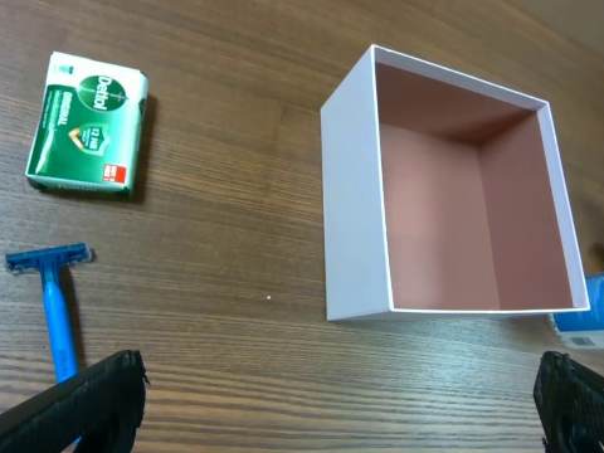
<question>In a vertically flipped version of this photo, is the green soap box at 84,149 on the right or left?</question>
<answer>left</answer>
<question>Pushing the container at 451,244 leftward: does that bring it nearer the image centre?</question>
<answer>yes</answer>
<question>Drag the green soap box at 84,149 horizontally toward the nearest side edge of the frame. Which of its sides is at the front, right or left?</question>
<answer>left</answer>
